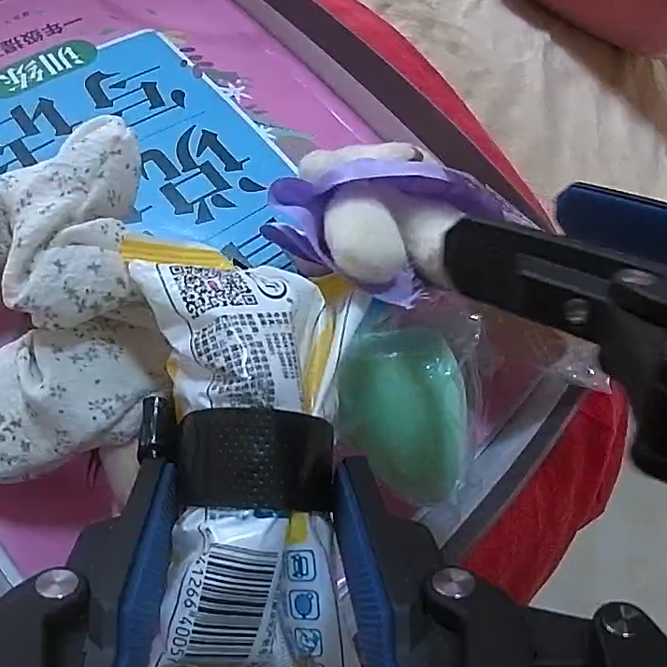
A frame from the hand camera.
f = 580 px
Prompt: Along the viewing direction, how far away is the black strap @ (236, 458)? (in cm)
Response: 10.6

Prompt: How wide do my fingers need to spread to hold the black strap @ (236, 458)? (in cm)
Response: 1.9

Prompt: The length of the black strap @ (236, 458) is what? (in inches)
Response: 1.2

